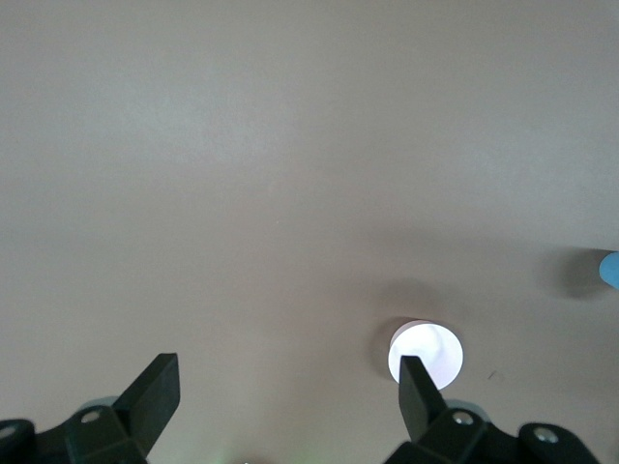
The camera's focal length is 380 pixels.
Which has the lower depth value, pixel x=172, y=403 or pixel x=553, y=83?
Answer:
Going with pixel x=172, y=403.
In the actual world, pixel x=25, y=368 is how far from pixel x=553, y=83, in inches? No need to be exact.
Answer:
It's about 39 in.
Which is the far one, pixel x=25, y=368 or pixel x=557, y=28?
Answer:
Pixel x=25, y=368 is the farther one.
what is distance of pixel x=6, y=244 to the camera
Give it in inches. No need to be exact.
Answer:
The camera is 24 in from pixel x=6, y=244.
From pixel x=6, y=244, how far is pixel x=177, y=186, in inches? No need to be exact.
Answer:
About 12 in apart.
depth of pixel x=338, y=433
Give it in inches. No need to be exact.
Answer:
26 in or so.
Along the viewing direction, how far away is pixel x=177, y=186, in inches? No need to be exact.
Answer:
Pixel x=177, y=186 sits about 23 in away.
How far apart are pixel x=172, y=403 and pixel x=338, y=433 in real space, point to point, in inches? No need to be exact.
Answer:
Close to 24 in.
